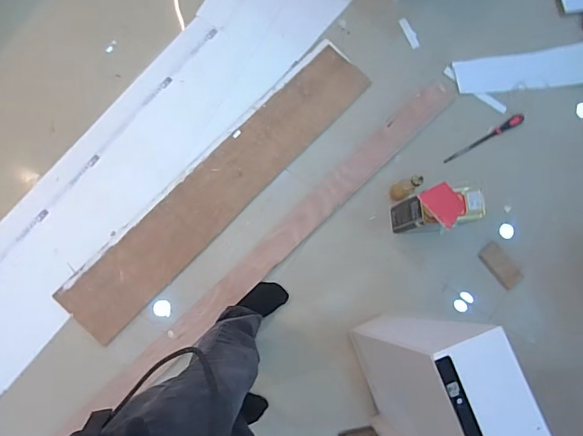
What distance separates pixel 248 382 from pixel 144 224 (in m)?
0.683

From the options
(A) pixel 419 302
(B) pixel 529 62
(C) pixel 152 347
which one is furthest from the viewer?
(B) pixel 529 62

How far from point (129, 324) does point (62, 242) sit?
1.015 feet

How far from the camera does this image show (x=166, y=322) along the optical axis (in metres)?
1.225

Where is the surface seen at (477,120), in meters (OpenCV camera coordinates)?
(0.604, -0.317, 1.405)

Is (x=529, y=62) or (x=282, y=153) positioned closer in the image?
(x=282, y=153)

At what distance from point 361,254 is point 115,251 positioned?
2.357 feet

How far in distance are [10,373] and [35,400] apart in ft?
0.393

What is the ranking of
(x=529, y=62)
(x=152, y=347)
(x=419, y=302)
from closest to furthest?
(x=152, y=347)
(x=419, y=302)
(x=529, y=62)

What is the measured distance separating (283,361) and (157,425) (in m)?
0.789

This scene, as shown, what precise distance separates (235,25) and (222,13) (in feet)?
0.192

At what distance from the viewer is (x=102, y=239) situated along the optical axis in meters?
1.232

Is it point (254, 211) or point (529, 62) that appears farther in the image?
point (529, 62)

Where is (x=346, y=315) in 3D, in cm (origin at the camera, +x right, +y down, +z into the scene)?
(16.2, 29.1, 126.8)

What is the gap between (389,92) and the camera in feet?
4.553

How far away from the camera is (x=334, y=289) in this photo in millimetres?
1268

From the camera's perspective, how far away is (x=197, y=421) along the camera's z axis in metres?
0.572

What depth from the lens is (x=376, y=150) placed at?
4.324 feet

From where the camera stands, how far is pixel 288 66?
136.3cm

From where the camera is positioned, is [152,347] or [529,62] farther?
[529,62]

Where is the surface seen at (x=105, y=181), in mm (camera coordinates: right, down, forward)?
(-545, -108, 1257)

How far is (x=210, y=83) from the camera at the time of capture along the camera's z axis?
1338 mm

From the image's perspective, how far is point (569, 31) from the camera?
1.521 metres
